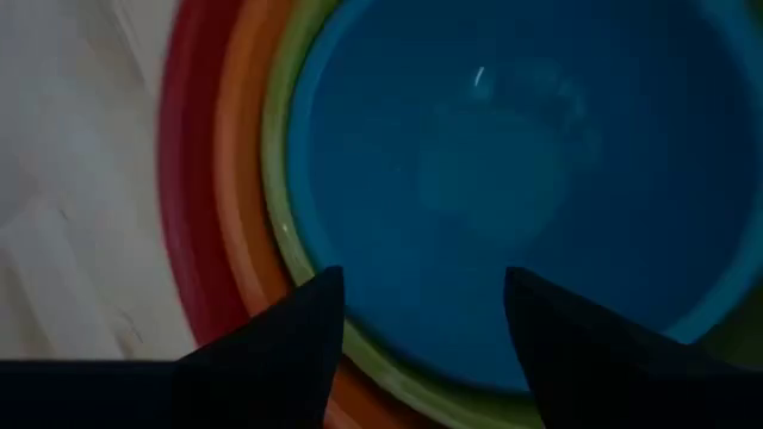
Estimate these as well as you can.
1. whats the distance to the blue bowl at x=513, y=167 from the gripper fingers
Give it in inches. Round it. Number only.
3
